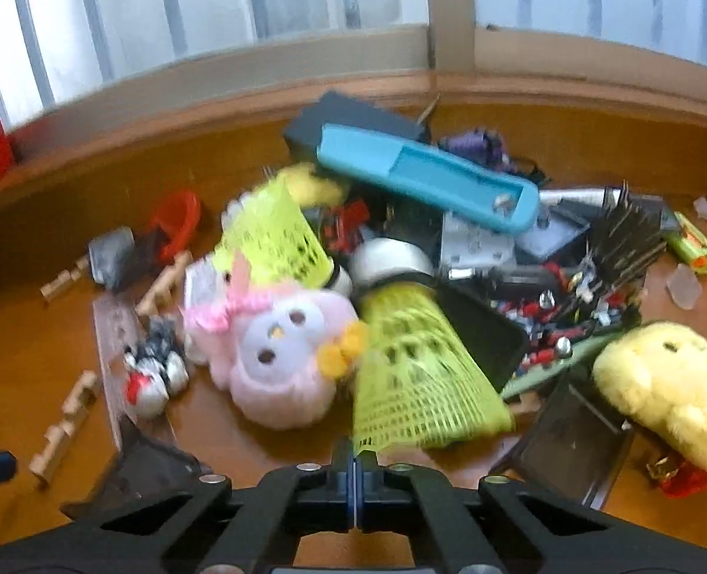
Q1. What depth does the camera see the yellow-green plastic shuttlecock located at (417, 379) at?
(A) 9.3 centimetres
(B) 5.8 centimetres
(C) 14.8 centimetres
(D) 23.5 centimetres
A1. C

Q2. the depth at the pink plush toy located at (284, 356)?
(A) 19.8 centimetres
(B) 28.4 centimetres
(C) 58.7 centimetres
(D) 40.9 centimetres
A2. A

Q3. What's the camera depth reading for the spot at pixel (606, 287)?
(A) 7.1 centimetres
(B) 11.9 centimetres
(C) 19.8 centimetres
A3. C

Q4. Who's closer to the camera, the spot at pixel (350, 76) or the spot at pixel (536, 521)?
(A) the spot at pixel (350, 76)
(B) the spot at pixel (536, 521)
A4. B

